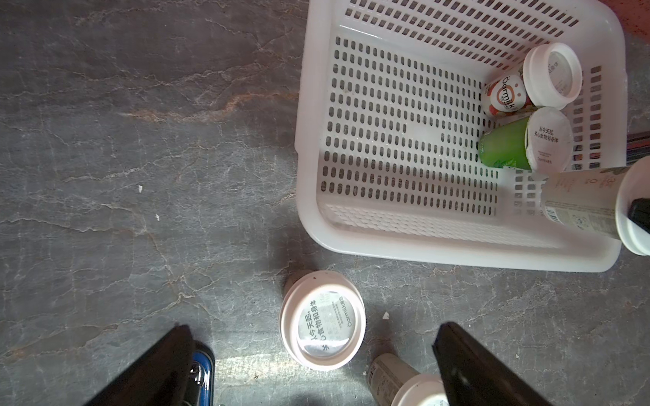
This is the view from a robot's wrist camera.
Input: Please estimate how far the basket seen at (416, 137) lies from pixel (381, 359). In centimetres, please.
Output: They're about 24.8 cm apart.
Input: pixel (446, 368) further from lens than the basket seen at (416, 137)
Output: No.
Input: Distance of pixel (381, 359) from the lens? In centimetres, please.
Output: Its depth is about 29.9 cm.
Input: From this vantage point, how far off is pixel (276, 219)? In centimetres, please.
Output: I'd estimate 27.0 cm.
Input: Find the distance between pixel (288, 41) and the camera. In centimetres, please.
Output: Roughly 27.6 cm.
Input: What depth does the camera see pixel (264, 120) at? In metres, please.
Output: 0.266 m.
